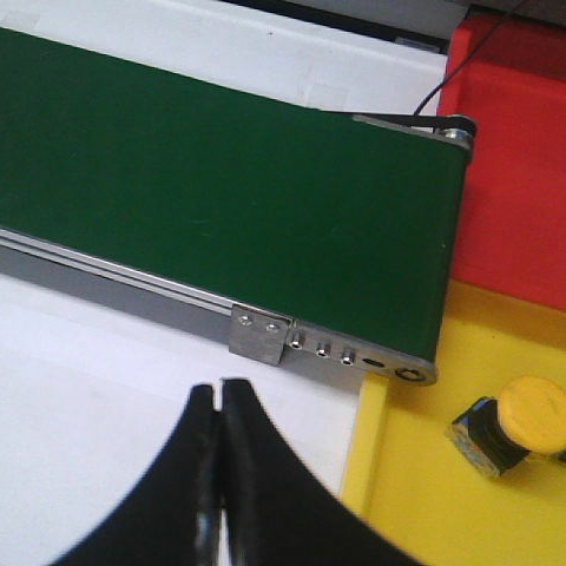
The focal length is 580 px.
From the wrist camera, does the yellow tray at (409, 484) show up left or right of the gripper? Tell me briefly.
Hmm, right.
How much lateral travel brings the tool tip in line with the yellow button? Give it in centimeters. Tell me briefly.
Looks like 15.4 centimeters to the right.
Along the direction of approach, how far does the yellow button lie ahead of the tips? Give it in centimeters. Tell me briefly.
Close to 14.6 centimeters.
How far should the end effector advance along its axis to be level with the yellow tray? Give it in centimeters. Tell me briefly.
18.0 centimeters more.
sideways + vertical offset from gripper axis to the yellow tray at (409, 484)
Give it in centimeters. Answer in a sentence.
It's 10.9 centimeters to the right and 16.7 centimeters down.
